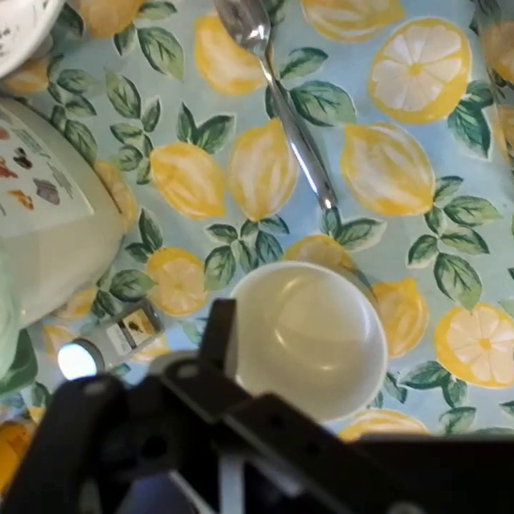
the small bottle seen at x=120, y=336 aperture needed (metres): 0.04
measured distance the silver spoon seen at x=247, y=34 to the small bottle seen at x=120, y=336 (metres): 0.30
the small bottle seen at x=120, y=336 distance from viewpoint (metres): 0.51
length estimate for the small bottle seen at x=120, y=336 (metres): 0.11
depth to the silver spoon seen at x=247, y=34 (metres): 0.43
